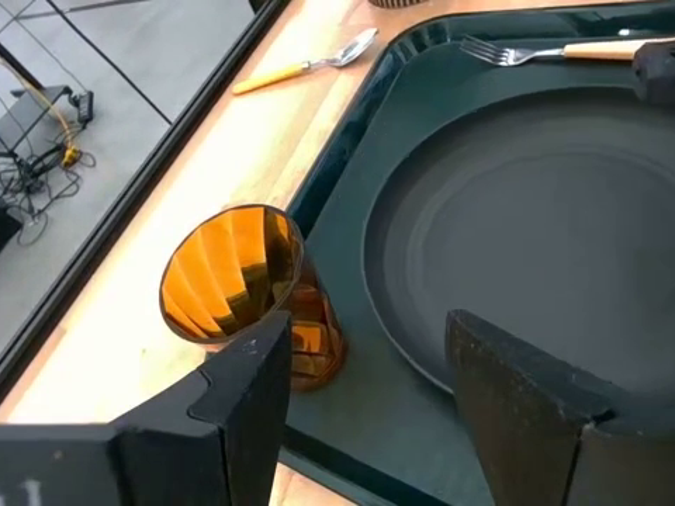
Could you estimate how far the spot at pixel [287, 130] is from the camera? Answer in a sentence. The image puts the spot at pixel [287, 130] at a depth of 51.0 centimeters.
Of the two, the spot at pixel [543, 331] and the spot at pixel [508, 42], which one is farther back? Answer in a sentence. Between the spot at pixel [543, 331] and the spot at pixel [508, 42], the greater distance from the camera belongs to the spot at pixel [508, 42].
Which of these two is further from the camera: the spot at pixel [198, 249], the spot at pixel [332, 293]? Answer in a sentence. Ranking the spot at pixel [198, 249] and the spot at pixel [332, 293] by depth, the farther comes out as the spot at pixel [332, 293].
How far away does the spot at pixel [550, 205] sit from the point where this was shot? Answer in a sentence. The distance from the camera to the spot at pixel [550, 205] is 33.9 centimeters.
